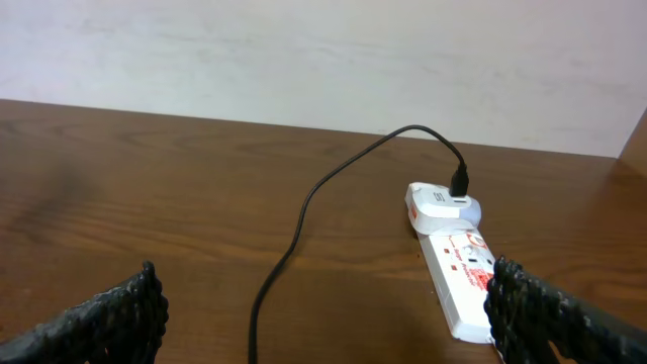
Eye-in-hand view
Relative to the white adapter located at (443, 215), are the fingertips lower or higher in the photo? The fingertips are lower in the photo.
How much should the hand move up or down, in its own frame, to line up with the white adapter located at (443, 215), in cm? You'd move 9.9 cm down.
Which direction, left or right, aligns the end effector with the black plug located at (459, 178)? Hmm, right.
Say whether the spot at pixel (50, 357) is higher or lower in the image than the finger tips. In the image, the spot at pixel (50, 357) appears lower than the finger tips.
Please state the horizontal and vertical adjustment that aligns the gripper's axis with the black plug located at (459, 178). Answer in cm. Go 14.2 cm right and 6.8 cm down.
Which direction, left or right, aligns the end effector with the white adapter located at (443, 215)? Hmm, right.
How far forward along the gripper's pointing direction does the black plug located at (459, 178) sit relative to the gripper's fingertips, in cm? Around 23.9 cm forward.
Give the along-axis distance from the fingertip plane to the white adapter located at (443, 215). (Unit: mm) 216 mm ahead.
